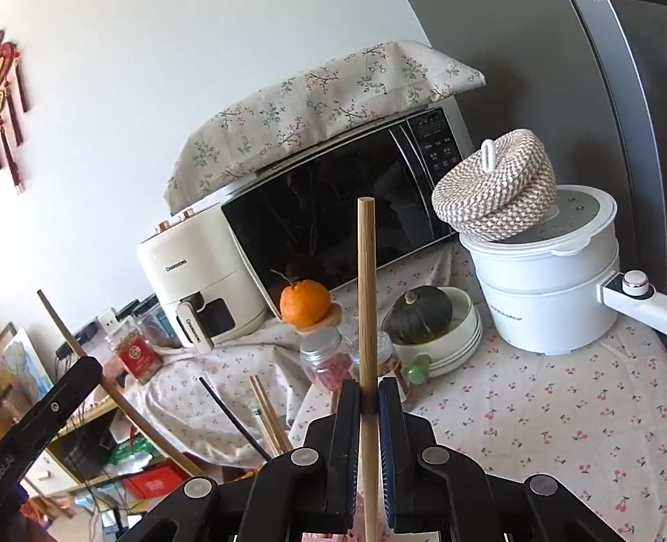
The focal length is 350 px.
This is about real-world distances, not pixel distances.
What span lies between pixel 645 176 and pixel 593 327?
0.246m

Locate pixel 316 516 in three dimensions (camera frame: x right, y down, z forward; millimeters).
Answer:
(-5, 53, 62)

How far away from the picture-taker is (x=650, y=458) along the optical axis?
200 mm

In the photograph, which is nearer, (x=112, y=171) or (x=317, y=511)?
(x=317, y=511)

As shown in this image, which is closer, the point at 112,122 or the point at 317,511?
the point at 317,511

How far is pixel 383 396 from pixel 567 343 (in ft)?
1.339

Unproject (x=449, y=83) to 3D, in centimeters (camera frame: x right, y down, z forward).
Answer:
(18.9, -32.8, 51.4)

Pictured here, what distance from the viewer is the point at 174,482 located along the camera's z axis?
35.69 inches

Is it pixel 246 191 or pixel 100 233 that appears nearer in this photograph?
pixel 246 191

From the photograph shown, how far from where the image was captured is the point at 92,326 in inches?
37.88

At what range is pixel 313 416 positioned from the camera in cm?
53.8

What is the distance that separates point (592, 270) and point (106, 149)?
45.82 inches

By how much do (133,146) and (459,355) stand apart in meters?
0.977

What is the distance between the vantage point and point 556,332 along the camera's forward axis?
38.2cm

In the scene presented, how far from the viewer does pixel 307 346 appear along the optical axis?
0.458 meters

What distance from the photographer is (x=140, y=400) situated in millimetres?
717

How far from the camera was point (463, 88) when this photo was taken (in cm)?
51.3
